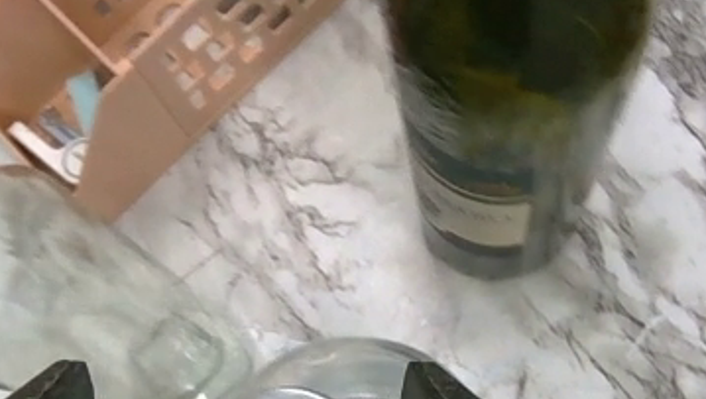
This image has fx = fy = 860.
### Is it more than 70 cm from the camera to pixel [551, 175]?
No.

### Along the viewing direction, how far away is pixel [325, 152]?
43.9 cm.

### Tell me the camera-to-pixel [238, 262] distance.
42.5 cm.

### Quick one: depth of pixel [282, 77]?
45.6 cm.

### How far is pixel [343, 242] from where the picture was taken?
42.2 cm.

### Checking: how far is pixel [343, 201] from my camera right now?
42.9 cm.

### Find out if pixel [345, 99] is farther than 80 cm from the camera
No.

